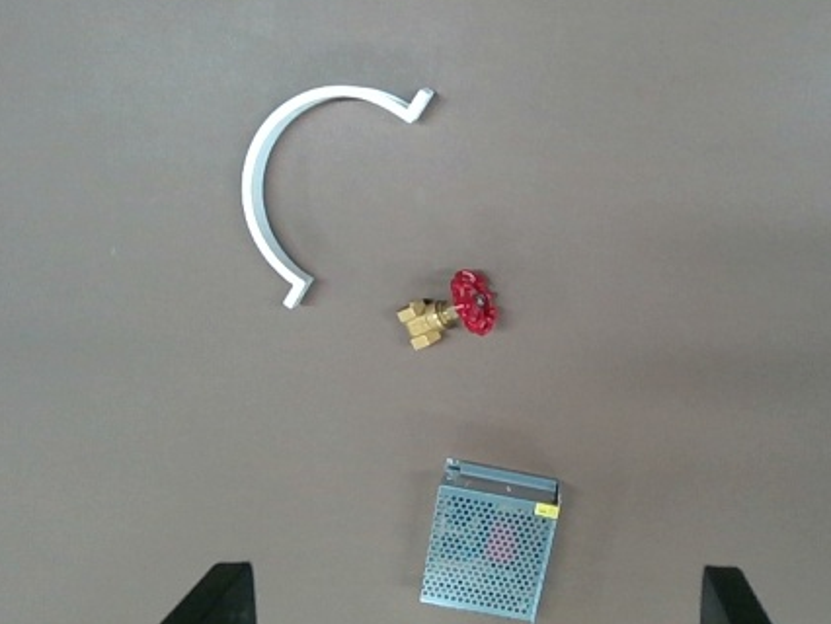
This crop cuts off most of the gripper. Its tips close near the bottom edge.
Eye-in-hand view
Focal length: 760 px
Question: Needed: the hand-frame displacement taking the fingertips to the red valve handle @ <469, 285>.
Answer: left: 0.033 metres, up: 0.054 metres and forward: 0.413 metres

